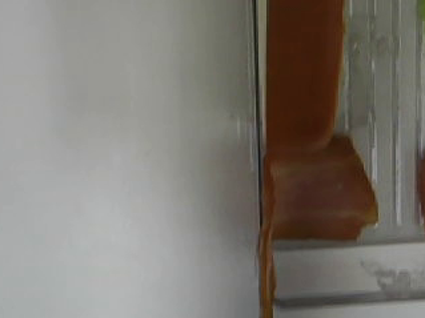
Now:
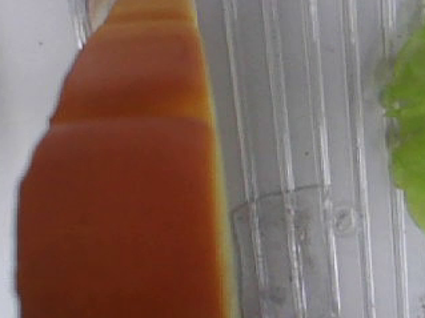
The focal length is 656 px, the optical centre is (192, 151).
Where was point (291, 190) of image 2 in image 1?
[349, 17]
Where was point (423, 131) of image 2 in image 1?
out of view
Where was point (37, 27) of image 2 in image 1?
out of view
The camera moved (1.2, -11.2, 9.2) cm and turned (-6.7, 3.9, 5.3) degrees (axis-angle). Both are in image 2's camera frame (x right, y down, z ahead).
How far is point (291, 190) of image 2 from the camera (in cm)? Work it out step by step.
In image 1: (349, 17)
Lens distortion: small
With the camera's turn undone = (349, 17) rotated by (6.7, -3.9, -5.3) degrees = (290, -75)
Parallax in y = -75 − 190 = -265 px
Pixels from centre = -75 − 151 = -226 px
Depth = (focal length × move down − pixels from centre × move ahead) / parallax = (656 × (-11.2) − (-226) × 9.2) / (-265) = (-7347.2 − (-2079.2)) / (-265) = -5268 / (-265) = 19.9 cm
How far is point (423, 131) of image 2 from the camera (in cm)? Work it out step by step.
In image 1: out of view, so can't triangulate
Estimated depth ≈ 19.1 cm
